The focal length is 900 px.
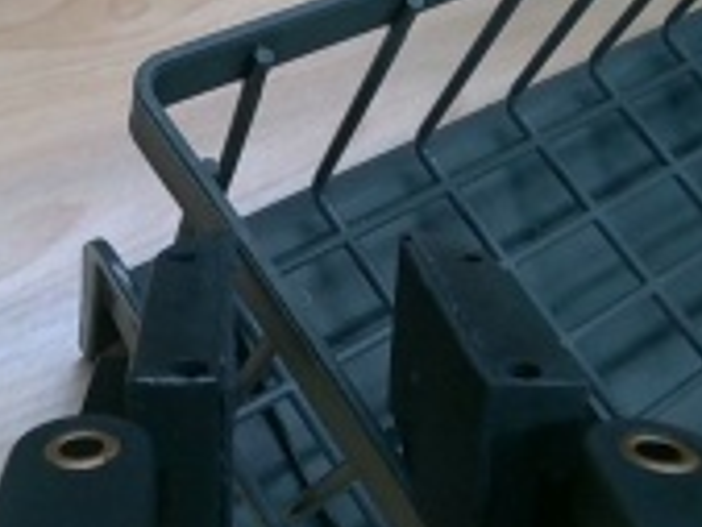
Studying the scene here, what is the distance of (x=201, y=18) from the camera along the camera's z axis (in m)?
0.251

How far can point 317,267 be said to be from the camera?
0.203 metres

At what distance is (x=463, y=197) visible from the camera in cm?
21.7

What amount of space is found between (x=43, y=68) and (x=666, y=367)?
17.4 cm

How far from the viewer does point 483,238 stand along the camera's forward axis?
0.216m

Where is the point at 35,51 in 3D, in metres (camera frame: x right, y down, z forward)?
(-0.084, -0.056, 0.229)

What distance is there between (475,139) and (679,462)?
16.4cm

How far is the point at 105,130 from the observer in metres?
0.226

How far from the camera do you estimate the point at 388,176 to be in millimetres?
217

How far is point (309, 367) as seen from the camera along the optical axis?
111 millimetres

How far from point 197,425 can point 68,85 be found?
0.176 m

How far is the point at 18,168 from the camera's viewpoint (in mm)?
213

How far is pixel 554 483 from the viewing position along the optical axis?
0.078m

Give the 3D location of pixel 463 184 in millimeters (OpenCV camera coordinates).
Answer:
(25, -19, 219)

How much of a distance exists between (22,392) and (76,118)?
0.074 meters

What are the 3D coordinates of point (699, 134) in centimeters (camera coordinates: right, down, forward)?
(9.4, -3.5, 26.2)
